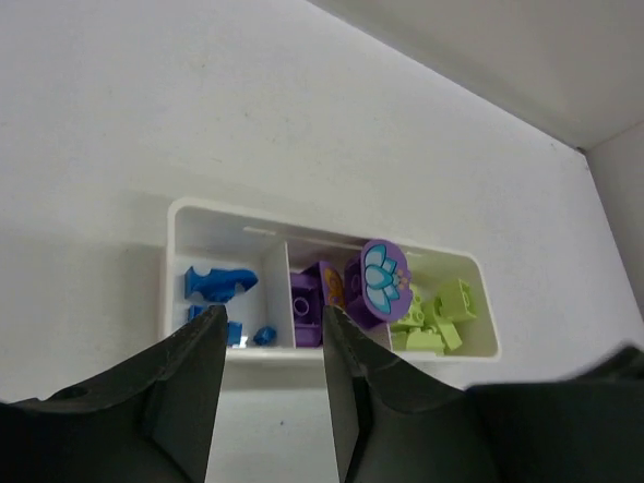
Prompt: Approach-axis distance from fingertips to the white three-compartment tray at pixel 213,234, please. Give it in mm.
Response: About 121 millimetres

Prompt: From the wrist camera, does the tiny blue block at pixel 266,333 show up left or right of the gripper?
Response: Left

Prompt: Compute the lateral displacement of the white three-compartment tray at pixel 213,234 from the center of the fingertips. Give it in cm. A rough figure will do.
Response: 5 centimetres to the left

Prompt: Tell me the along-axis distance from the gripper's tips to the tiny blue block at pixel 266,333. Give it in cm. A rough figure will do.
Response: About 7 centimetres

